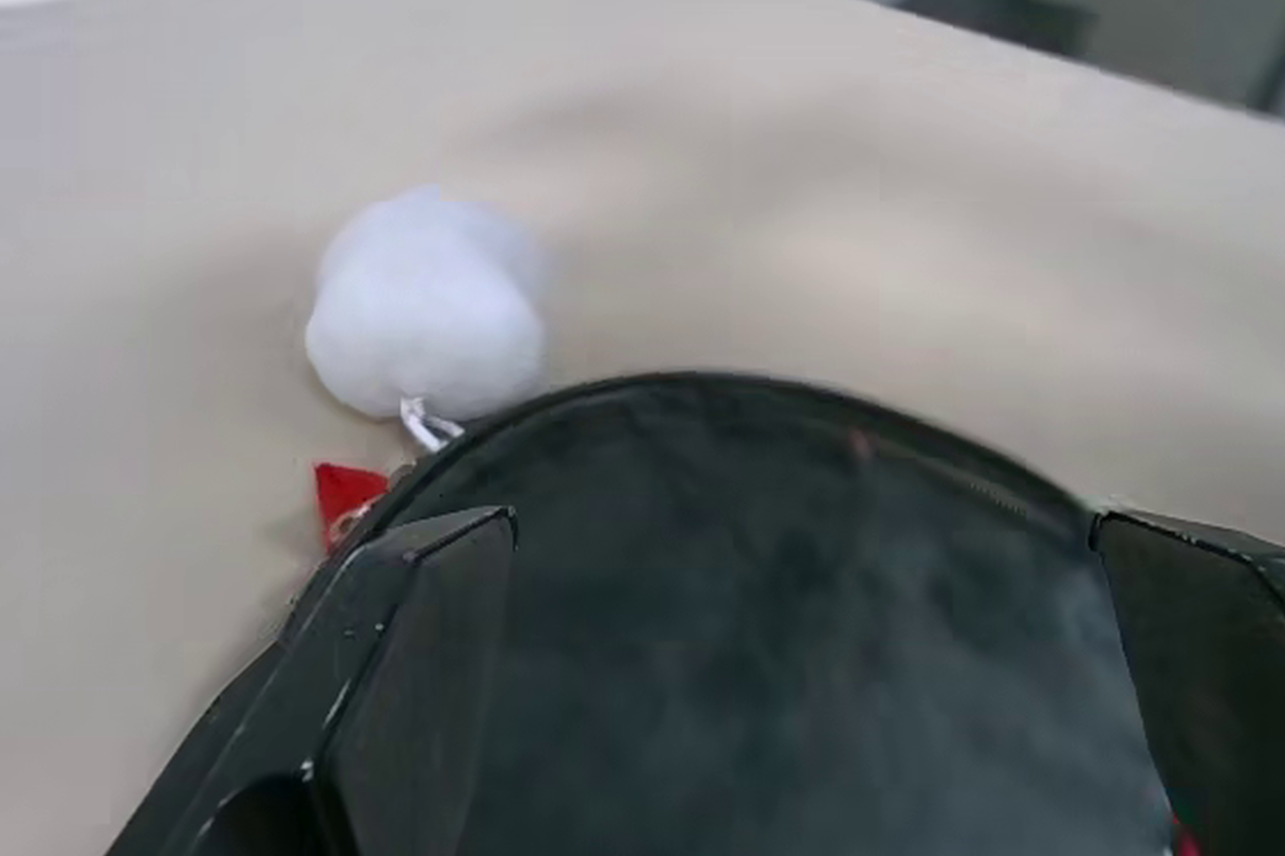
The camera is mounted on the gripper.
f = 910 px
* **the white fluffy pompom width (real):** 4.8 cm
